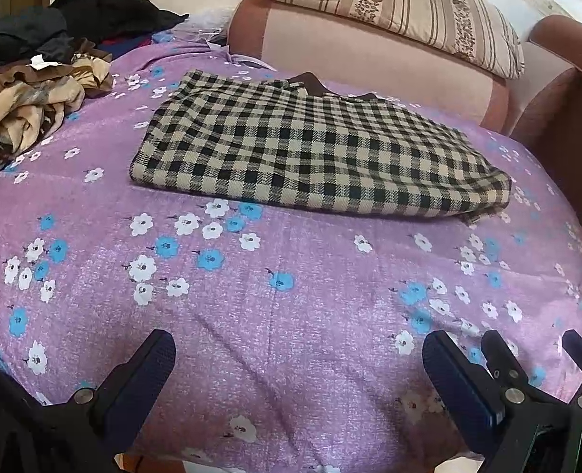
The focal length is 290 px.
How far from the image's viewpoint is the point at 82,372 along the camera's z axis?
15.2cm

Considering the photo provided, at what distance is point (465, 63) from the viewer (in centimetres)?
58.5

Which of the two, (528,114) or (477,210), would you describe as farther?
(528,114)

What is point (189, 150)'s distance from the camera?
0.929ft

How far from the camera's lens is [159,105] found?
41.1 cm

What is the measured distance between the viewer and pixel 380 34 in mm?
573

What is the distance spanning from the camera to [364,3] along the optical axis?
1.695 ft

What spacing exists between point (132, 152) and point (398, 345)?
35.9 cm

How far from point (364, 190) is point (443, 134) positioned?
8.75 inches

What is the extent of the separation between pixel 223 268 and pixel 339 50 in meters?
0.628

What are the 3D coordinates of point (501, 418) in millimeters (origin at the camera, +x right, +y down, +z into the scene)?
(56, 48, 52)

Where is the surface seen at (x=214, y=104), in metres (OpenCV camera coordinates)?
(-0.102, -0.175, 0.352)

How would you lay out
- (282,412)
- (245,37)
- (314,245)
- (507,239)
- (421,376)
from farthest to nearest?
(245,37)
(507,239)
(314,245)
(421,376)
(282,412)

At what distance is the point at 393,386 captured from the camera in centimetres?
18.7

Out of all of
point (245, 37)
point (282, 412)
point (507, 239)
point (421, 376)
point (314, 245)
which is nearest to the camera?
point (282, 412)

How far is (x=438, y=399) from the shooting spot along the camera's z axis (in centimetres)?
18.1

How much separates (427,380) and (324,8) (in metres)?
0.744

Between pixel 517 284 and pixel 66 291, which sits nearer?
pixel 66 291

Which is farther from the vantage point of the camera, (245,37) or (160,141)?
(245,37)

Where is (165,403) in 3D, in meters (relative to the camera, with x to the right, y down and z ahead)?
(-0.084, 0.109, 0.158)

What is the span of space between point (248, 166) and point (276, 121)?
3.36 inches

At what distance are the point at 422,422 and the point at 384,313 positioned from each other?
3.78 inches

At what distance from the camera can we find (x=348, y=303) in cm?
22.9
